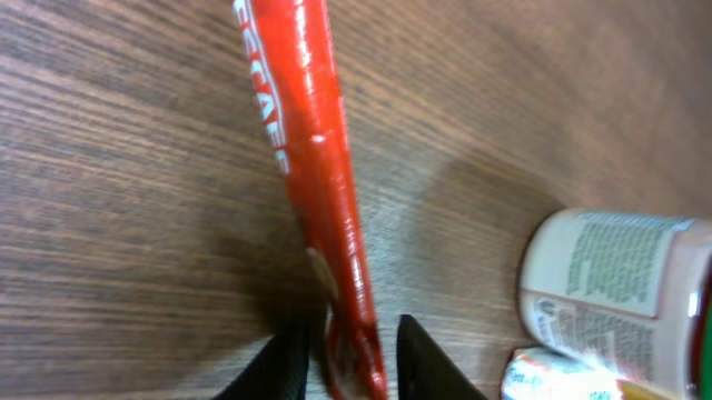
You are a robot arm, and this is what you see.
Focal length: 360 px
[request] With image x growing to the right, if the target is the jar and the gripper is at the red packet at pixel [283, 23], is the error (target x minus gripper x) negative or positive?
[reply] positive
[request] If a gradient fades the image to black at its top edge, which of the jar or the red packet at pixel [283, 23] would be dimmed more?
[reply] the red packet
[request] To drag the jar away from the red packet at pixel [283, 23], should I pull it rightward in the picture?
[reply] yes
